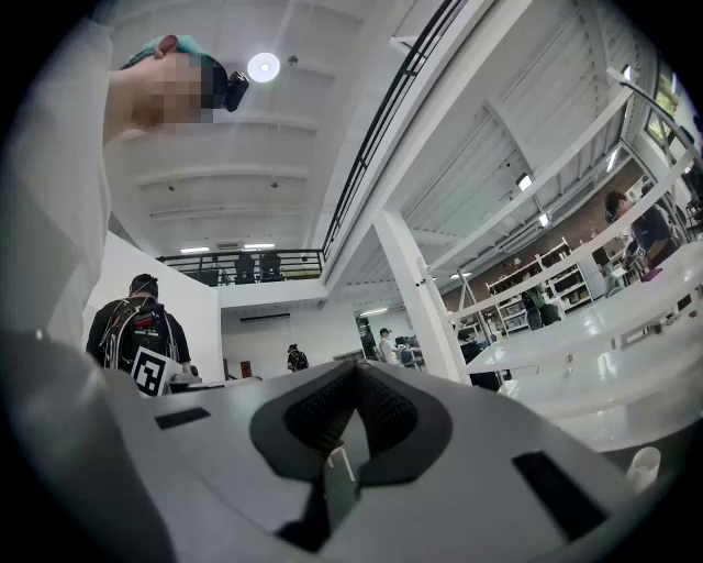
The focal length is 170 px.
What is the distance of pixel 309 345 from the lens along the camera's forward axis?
13.981 ft

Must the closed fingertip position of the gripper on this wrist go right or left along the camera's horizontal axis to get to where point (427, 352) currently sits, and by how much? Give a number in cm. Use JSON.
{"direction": "right", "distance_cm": 61.0}

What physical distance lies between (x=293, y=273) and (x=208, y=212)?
4202 mm

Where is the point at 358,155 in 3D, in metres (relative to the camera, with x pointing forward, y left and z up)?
(2.231, -0.064, 1.925)

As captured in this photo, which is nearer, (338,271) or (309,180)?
(338,271)

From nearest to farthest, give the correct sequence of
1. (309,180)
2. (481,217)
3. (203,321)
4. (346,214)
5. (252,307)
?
1. (203,321)
2. (346,214)
3. (481,217)
4. (252,307)
5. (309,180)

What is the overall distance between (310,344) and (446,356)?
3.903 m

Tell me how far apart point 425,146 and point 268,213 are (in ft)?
19.259

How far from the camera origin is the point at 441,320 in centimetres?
122.7

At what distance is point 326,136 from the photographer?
3.271 metres

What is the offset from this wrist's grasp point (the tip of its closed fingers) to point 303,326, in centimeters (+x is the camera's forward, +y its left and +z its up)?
(434.2, 141.8, -125.8)

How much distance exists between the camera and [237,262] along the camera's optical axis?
357.2 centimetres

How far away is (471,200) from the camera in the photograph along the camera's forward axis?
214.6cm

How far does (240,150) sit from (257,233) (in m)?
3.385

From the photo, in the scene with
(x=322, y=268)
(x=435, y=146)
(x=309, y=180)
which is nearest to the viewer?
(x=435, y=146)

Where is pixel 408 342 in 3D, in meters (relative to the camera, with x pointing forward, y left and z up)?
(5.817, -2.001, -2.363)

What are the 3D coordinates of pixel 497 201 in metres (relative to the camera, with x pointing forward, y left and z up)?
(2.210, -2.490, 1.355)

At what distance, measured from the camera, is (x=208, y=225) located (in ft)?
15.906

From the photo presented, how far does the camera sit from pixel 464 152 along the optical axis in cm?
137.2

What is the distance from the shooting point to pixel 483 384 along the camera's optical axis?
129.5cm

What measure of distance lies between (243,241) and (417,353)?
8350mm

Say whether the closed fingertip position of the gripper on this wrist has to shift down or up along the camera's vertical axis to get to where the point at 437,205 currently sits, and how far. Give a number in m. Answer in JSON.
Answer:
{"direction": "up", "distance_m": 1.123}

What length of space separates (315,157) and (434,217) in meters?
3.708

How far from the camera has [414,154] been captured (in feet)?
3.769

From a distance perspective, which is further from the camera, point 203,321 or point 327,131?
point 327,131

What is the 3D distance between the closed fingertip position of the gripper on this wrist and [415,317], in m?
1.371

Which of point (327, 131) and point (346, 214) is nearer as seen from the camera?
point (346, 214)
